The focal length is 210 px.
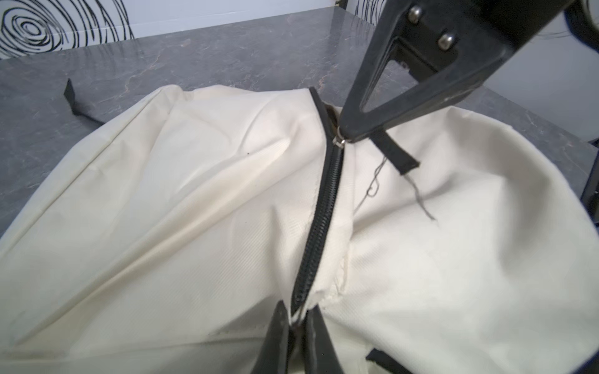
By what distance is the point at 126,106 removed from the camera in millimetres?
310

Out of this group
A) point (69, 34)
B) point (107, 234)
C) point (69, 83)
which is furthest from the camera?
point (69, 34)

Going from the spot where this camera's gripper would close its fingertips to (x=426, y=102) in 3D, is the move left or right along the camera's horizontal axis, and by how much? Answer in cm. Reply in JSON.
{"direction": "right", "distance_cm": 6.8}

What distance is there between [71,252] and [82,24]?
47.2 cm

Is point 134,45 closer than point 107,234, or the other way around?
point 107,234

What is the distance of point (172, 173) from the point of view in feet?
0.631

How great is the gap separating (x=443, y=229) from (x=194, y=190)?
0.176 meters

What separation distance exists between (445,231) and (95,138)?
0.299 metres

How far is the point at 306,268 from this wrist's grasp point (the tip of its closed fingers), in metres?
0.017

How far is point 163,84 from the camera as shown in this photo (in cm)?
34.7

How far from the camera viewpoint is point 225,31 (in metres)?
0.479

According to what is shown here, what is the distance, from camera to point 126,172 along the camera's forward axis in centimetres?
20.0

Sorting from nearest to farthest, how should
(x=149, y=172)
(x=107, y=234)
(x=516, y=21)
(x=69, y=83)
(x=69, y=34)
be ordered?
(x=516, y=21)
(x=107, y=234)
(x=149, y=172)
(x=69, y=83)
(x=69, y=34)

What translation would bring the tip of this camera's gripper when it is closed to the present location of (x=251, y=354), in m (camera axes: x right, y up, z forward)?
(-0.028, -0.044, 0.032)

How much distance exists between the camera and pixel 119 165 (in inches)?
7.92

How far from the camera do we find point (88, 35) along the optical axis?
0.407 metres

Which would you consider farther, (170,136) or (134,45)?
(134,45)

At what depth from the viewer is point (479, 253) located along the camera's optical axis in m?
0.116

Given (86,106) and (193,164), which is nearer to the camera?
(193,164)

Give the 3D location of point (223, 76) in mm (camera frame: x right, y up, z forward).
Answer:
(-135, 192, 381)

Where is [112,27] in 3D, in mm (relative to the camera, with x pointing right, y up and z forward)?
(-372, 306, 421)

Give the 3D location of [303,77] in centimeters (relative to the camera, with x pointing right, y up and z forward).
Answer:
(1.2, 20.4, 40.9)

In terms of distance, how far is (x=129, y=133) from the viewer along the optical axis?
215 millimetres

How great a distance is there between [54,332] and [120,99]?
11.78 inches

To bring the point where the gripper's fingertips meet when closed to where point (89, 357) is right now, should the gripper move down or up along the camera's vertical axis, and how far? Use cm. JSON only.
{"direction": "down", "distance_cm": 5.0}

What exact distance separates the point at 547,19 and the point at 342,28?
0.602 metres

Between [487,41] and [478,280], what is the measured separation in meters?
0.111
